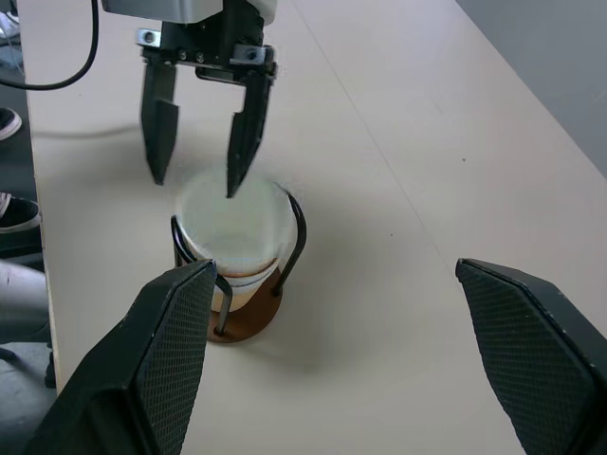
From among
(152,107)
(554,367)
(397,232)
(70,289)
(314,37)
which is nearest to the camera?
(554,367)

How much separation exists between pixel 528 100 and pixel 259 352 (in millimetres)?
645

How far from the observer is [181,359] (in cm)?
7.5

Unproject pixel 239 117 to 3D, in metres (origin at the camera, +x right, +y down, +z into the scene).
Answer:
(-0.034, -0.064, 0.217)

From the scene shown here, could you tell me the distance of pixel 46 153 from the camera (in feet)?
1.242

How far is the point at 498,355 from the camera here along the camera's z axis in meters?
0.083

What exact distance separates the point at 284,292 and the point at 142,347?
11.83 inches

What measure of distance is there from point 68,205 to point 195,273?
332 mm

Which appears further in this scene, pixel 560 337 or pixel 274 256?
pixel 274 256

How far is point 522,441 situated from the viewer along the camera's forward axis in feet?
0.243

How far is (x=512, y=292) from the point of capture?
0.256 ft

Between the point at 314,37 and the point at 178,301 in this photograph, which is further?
the point at 314,37

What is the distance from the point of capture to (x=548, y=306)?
71 millimetres

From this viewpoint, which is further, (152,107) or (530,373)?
(152,107)

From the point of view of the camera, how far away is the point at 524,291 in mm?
76

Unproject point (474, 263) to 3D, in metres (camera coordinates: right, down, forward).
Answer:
(0.046, 0.010, 0.097)

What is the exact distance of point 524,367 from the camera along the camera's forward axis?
7.4cm

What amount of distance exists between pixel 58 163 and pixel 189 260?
246 millimetres

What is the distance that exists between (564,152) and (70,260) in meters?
0.710

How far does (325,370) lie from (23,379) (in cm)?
92.6

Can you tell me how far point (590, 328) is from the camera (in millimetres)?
66

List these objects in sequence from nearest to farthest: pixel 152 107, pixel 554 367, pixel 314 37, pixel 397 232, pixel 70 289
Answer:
1. pixel 554 367
2. pixel 152 107
3. pixel 70 289
4. pixel 397 232
5. pixel 314 37

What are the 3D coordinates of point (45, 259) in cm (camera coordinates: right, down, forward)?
(-22.4, 2.8, 33.0)
